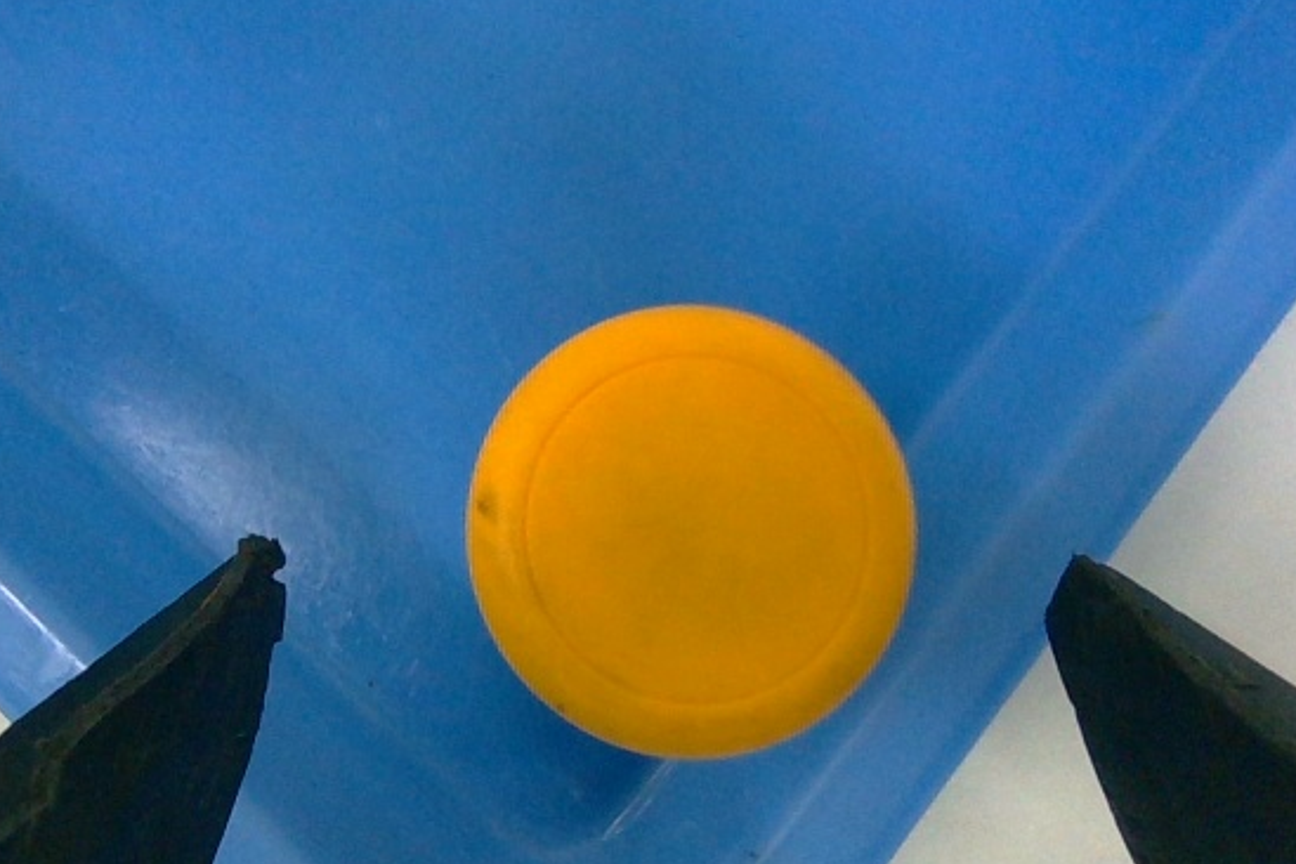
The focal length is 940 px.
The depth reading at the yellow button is 8.0 centimeters.
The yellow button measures 3.9 centimeters across.
